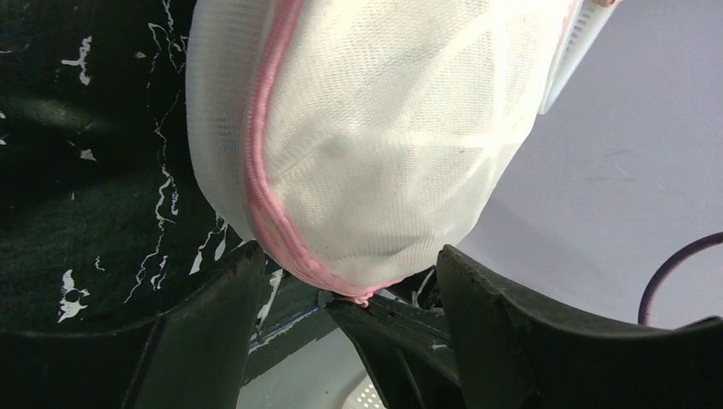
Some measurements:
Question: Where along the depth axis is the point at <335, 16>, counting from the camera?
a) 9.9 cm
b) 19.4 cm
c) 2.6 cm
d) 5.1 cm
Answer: a) 9.9 cm

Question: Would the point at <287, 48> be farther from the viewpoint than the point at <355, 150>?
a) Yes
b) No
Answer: b) No

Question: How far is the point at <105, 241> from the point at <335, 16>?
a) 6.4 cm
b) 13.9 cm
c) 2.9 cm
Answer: b) 13.9 cm

